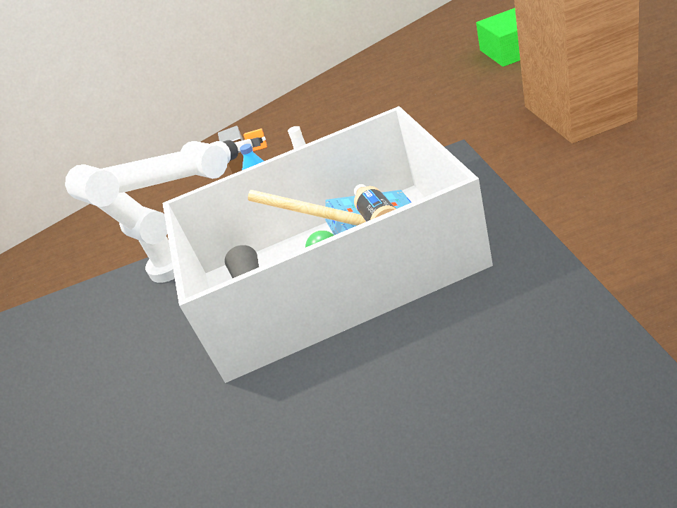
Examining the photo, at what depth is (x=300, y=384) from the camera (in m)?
1.21

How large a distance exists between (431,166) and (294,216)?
0.37m

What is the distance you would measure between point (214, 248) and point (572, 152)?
2.26 meters

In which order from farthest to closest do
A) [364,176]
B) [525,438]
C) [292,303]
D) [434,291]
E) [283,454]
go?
1. [364,176]
2. [434,291]
3. [292,303]
4. [283,454]
5. [525,438]

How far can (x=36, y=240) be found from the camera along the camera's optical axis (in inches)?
158.39

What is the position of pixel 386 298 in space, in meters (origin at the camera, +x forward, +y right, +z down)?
(1.274, 0.096, 0.089)

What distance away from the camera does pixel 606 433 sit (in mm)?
963

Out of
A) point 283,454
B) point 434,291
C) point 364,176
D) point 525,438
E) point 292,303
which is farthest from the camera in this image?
point 364,176

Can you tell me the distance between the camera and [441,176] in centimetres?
136.5

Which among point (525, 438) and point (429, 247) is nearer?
point (525, 438)

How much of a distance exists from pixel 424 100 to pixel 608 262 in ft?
6.27

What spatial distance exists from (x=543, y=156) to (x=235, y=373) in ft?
7.99

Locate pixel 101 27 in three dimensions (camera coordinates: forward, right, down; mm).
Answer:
(3856, -1447, -1383)

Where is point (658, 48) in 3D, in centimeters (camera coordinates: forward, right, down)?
(374.7, 190.1, -122.2)

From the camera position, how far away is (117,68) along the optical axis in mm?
3997

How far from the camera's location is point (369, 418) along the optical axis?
43.45 inches

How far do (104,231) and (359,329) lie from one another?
3007 millimetres

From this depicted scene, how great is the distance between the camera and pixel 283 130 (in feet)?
14.05

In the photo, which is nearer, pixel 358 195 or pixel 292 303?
pixel 292 303

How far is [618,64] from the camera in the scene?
3030 mm

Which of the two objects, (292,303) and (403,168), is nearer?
(292,303)

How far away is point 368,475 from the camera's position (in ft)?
3.34

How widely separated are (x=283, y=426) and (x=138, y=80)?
3.50 meters
